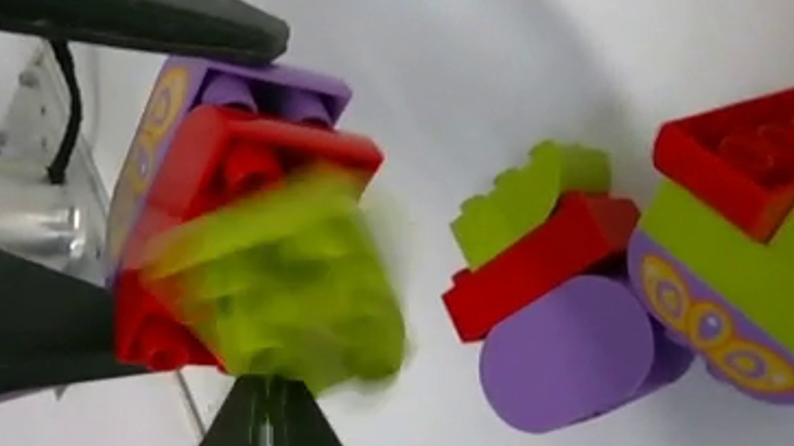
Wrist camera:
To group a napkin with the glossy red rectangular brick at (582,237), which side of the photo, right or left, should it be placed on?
Right

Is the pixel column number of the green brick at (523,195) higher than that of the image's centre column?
Yes

